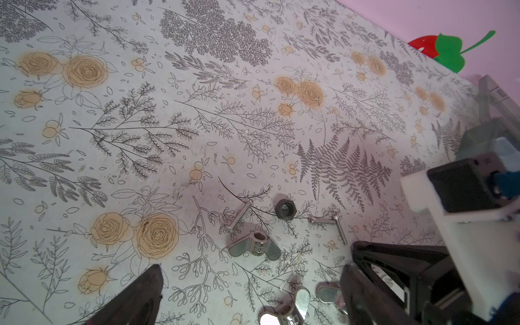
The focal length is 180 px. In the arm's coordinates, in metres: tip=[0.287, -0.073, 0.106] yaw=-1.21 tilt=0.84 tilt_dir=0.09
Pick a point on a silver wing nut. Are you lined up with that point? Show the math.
Silver wing nut: at (254, 244)
Spot straight below the gripper: (227, 254)
Offset right in the image ≈ 0.024 m
Offset up in the image ≈ 0.008 m
Image right, in the arm's axes = (cos(yaw), sin(yaw)) = (cos(-1.21), sin(-1.21)) = (0.353, -0.936)
Image up, in the arm's axes = (-sin(yaw), cos(yaw)) = (0.936, 0.353)
Move = offset right × image right + offset up × image up = 0.024 × (0.353, -0.936) + 0.008 × (0.936, 0.353) = (0.016, -0.020) m
New position = tip + move = (0.287, -0.073) + (0.016, -0.020) = (0.303, -0.093) m
Length of the move = √(0.016² + (-0.020)²) = 0.026 m
Lined up (within 0.02 m)? 0.026 ≥ 0.02, so no
